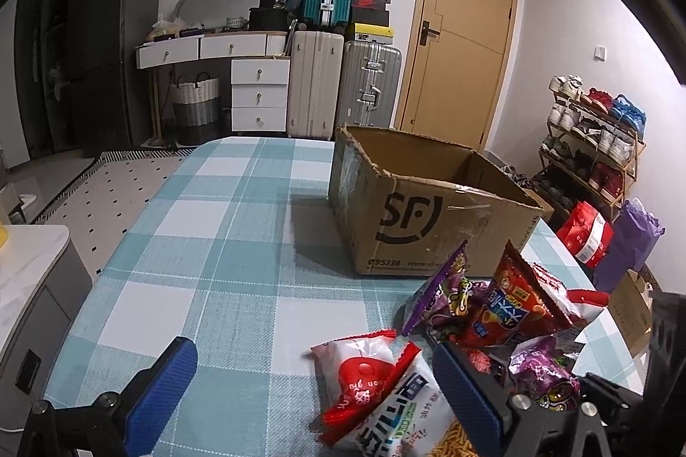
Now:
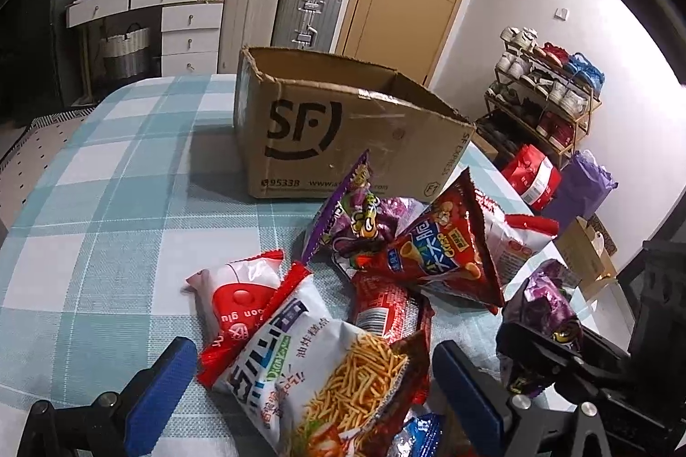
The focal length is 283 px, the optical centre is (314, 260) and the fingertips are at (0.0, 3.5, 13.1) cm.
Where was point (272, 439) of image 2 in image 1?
out of view
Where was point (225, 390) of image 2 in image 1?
[351, 447]
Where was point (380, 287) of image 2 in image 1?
[469, 357]
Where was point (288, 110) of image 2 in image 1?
[399, 202]
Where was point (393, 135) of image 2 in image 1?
[479, 223]
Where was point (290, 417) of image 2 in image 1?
out of view
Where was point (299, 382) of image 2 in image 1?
[421, 437]
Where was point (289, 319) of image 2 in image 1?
[413, 390]
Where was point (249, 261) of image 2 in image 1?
[369, 338]
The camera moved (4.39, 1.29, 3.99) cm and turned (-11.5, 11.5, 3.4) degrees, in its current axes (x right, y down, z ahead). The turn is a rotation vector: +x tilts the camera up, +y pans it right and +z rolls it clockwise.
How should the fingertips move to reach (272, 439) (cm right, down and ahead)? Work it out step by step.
Match in image 1: out of view, so can't triangulate
Depth ≈ 11.6 cm
Right of the camera ≈ -2.0 cm
Down from the camera ≈ 8.7 cm
Offset = (right, down, depth) − fingertips = (-2.0, 8.7, 11.6) − (0.0, 3.5, 13.1) = (-2.0, 5.2, -1.5) cm
Between the fingers? no
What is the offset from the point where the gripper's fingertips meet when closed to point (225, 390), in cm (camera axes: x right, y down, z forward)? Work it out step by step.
Match in image 1: (351, 447)
Lens distortion: too large to triangulate
Depth ≈ 15.6 cm
Right of the camera ≈ -5.5 cm
Down from the camera ≈ 8.1 cm
Offset = (right, down, depth) − fingertips = (-5.5, 8.1, 15.6) − (0.0, 3.5, 13.1) = (-5.5, 4.6, 2.5) cm
Between the fingers? no
